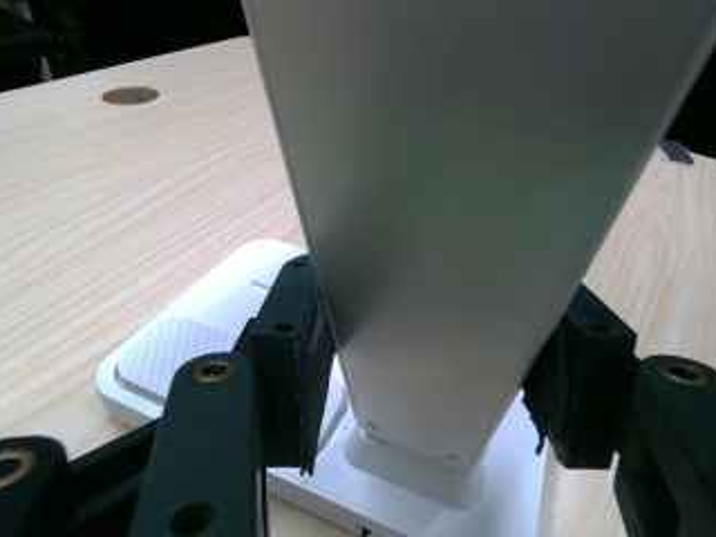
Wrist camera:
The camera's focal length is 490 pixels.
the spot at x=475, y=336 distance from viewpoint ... 7.8 cm
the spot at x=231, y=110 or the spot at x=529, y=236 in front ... The spot at x=529, y=236
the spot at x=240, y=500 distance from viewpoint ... 5.1 cm
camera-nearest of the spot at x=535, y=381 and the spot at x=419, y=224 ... The spot at x=419, y=224
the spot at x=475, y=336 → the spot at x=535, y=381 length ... 2.4 cm
